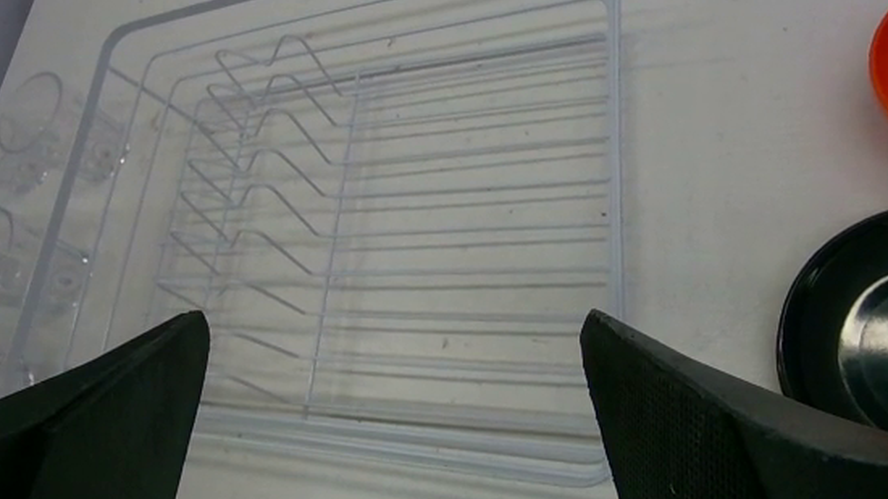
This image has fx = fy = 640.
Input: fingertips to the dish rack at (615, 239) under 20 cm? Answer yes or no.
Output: no
